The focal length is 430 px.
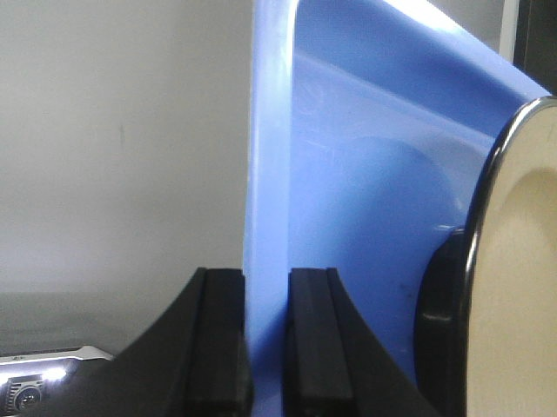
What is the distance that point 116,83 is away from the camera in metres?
1.09

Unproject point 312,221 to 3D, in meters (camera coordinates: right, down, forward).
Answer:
(0.020, 0.015, 0.197)

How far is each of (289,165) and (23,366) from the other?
0.99m

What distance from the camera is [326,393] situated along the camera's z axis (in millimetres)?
70

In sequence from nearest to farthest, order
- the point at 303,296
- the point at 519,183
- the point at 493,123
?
the point at 303,296, the point at 519,183, the point at 493,123

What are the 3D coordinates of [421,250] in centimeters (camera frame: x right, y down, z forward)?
(8.5, 3.4, 23.9)

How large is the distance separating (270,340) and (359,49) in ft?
0.46

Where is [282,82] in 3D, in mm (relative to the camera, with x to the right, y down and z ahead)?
(4, -33, 134)

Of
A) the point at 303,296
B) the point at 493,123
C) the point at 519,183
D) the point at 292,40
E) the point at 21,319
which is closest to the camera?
the point at 303,296

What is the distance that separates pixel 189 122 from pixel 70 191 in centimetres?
34.7

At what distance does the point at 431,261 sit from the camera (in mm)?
240

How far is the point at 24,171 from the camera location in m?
1.02

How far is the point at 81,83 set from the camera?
1.06 meters

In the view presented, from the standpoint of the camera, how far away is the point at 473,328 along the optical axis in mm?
203

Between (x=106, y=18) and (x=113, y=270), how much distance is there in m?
0.64

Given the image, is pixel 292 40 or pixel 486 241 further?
pixel 486 241

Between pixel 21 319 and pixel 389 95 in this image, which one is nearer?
pixel 389 95

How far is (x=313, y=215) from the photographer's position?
198 mm

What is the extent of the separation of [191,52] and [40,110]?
1.331 feet

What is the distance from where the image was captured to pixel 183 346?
0.08 meters

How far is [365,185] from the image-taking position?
0.21 metres

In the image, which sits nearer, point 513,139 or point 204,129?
point 513,139

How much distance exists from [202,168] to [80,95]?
13.97 inches
